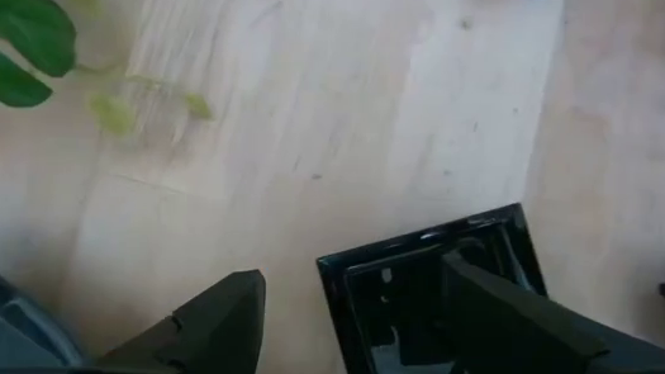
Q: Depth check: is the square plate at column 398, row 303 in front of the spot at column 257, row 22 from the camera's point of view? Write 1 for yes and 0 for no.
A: 1
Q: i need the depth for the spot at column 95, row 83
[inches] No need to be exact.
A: 5 inches, roughly.
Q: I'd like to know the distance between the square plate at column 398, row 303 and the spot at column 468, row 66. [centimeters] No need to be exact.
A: roughly 8 centimeters
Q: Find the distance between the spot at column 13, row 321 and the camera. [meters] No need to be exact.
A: About 0.12 meters from the camera.
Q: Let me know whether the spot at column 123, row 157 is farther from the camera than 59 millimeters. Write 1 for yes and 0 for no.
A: 1
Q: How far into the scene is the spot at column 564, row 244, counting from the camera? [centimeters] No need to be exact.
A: That's 13 centimeters.
